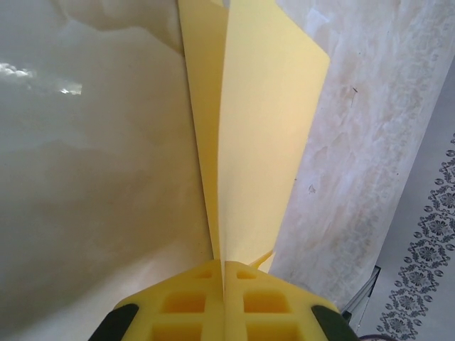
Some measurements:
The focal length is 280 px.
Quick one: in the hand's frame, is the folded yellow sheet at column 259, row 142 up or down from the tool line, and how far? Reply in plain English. Move 3.0 cm up.
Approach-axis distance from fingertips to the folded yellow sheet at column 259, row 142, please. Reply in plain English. About 4.8 cm.
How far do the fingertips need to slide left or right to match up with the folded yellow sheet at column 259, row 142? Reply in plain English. Maybe 1.5 cm right.
